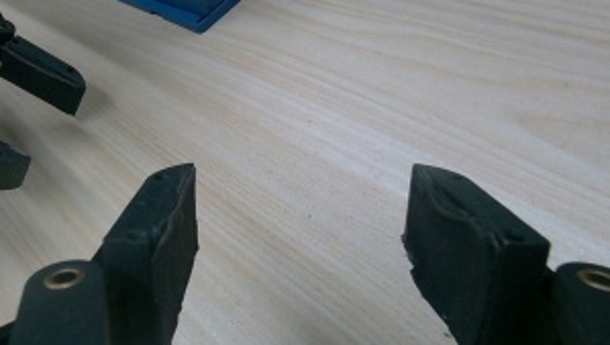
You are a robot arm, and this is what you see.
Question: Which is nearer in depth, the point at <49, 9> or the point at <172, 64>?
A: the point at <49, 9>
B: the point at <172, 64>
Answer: B

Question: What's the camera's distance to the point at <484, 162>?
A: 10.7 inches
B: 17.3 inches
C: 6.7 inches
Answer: C

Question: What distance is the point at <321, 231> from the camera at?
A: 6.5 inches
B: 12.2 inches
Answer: A

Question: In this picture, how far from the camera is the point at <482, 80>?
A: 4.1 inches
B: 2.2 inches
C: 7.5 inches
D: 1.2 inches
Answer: C

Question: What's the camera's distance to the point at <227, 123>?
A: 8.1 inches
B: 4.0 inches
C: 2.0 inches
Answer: A

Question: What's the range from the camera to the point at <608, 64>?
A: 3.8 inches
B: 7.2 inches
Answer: B

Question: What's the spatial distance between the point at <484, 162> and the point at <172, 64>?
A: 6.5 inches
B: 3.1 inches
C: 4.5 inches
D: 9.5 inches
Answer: A

